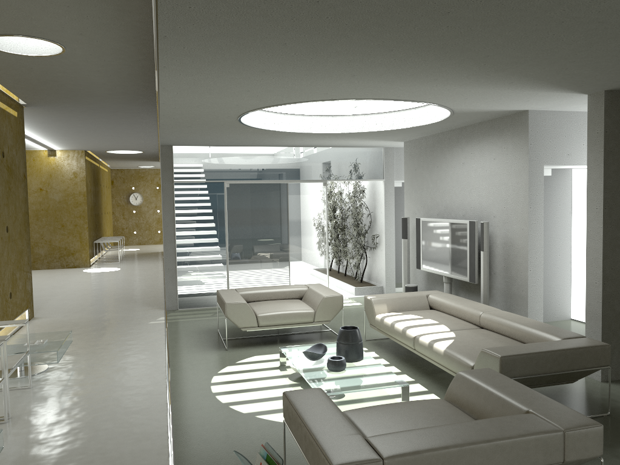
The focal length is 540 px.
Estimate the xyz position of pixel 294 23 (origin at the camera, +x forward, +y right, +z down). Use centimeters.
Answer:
(288, -8, -112)

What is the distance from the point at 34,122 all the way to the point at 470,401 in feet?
30.9

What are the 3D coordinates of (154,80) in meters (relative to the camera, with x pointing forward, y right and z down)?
(6.76, -1.96, -1.91)

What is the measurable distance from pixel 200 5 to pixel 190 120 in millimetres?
3696

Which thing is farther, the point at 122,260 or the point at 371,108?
the point at 122,260

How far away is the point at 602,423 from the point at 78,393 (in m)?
4.50

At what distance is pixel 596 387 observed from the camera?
16.0 feet

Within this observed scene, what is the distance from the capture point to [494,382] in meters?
3.40

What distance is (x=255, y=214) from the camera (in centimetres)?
911

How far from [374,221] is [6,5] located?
23.8ft

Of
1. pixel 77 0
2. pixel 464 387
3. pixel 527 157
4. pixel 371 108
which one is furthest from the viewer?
pixel 371 108

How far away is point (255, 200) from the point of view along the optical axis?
29.9 feet

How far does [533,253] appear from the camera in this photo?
236 inches

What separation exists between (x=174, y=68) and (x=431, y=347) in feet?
10.7

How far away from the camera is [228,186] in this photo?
8.96 meters

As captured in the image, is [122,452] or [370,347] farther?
[370,347]

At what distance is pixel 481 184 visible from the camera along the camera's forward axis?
680 cm

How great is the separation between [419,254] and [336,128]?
2248 millimetres

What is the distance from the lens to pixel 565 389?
192 inches

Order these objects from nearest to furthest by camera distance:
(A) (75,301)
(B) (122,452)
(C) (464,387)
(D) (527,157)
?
(C) (464,387) < (B) (122,452) < (D) (527,157) < (A) (75,301)

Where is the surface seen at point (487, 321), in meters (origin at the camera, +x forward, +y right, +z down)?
(5.38, 1.77, 0.89)

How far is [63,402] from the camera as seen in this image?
4.79 m

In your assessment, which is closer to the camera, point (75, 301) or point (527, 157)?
point (527, 157)
